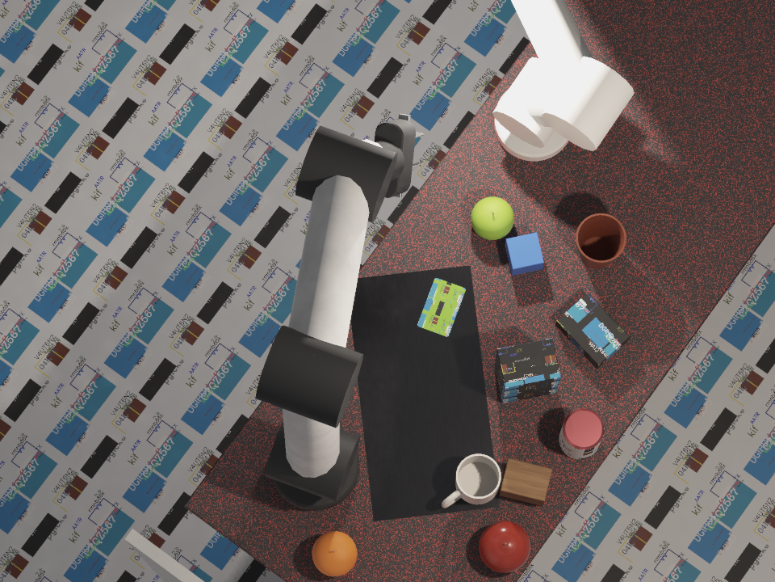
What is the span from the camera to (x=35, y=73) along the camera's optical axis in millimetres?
5412

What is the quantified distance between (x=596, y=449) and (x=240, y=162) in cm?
108.0

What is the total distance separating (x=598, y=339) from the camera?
15.233ft

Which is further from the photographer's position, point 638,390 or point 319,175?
point 638,390

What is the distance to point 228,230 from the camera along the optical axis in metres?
5.351

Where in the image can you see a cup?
(600, 240)

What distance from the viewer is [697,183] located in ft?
15.525

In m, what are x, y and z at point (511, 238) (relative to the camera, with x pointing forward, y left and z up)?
(4.664, -0.201, 0.084)

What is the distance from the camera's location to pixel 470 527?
15.181 ft

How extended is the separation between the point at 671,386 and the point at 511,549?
84.3 cm

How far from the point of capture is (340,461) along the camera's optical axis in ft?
14.685

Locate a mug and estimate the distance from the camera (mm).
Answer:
(475, 480), 4637 mm

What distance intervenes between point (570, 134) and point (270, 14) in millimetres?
1142

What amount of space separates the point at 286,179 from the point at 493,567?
1093 millimetres

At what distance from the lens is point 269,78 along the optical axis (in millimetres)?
5406

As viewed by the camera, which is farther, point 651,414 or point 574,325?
point 651,414

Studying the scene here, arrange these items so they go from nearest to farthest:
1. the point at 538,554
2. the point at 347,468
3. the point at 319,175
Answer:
the point at 319,175 → the point at 347,468 → the point at 538,554

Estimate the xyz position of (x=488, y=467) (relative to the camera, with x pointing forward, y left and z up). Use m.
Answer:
(4.641, -0.162, -0.284)

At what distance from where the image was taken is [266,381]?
3.969 meters
